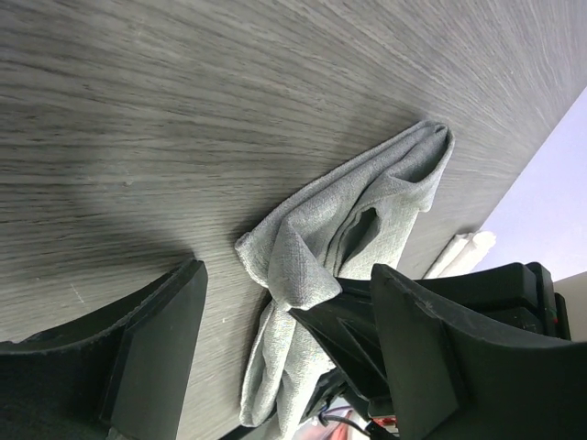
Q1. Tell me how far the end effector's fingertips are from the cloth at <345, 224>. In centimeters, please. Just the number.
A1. 6.8

